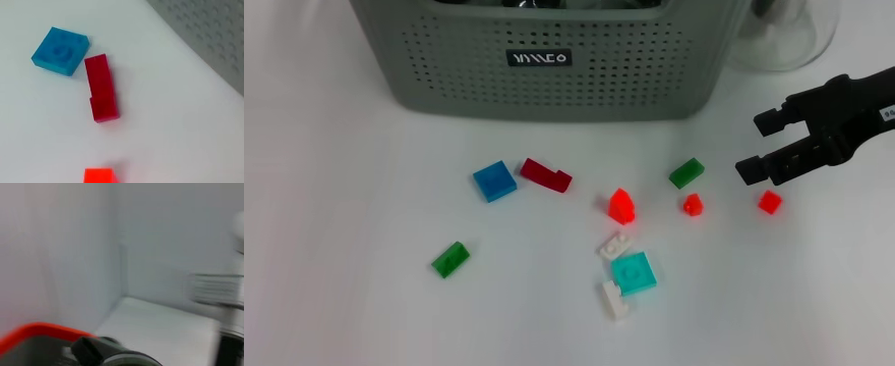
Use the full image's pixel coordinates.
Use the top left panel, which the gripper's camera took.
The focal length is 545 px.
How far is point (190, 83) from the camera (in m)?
0.356
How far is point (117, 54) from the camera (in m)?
0.391
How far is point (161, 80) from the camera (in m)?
0.365
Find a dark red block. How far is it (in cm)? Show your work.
Pixel: (101, 88)
Opposite edges: (90, 90), (114, 86)
Apparent size = √((114 - 90)² + (90 - 86)²) = 24 px
Physical size ≈ 1.6 cm
Depth = focal length · physical size / apparent size = 545 · 1.6 / 24 = 36.3 cm
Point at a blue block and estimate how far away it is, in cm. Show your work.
Pixel: (60, 50)
Opposite edges: (40, 43), (82, 58)
Apparent size = √((82 - 40)² + (58 - 43)²) = 45 px
Physical size ≈ 3.4 cm
Depth = focal length · physical size / apparent size = 545 · 3.4 / 45 = 41.2 cm
